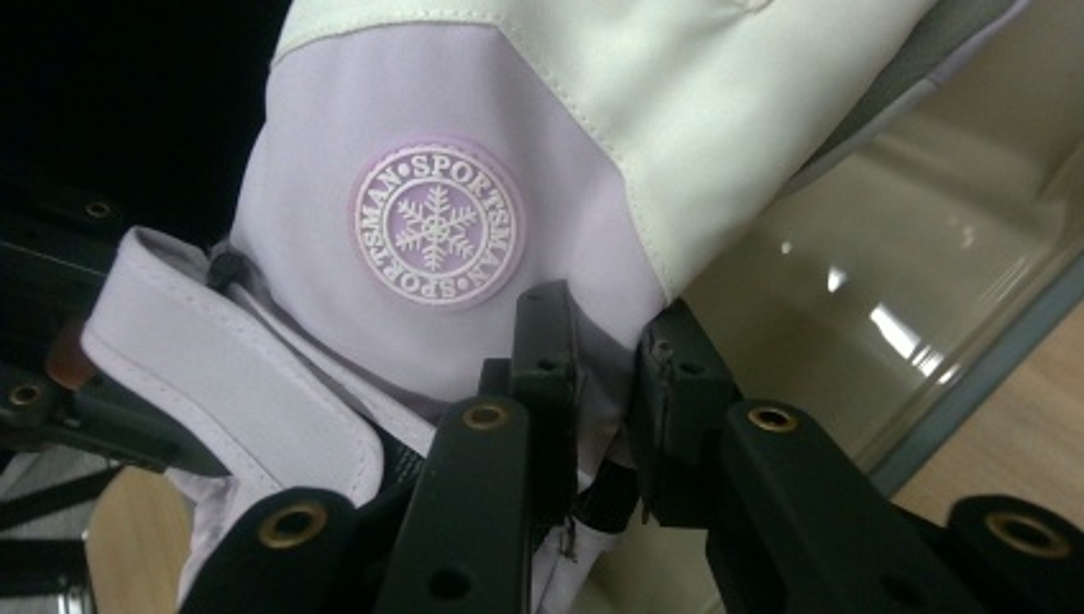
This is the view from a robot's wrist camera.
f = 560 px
Determine the physical width of the round emblem located at (438, 223). Use centimeters. No need to be exact. Answer: 3 centimetres.
